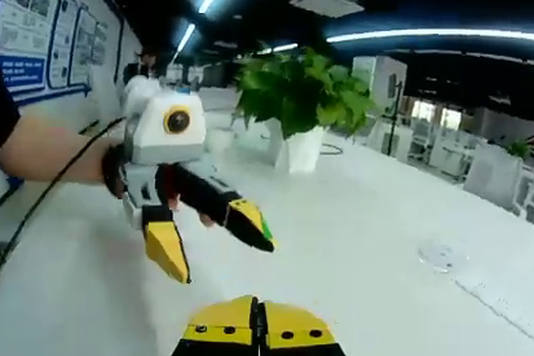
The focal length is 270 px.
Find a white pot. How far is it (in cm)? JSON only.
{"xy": [296, 154], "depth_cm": 69.8}
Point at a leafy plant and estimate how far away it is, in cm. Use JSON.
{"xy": [305, 92], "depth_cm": 58.9}
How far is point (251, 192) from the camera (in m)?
0.544
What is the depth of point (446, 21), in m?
2.989
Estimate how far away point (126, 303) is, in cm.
21.2
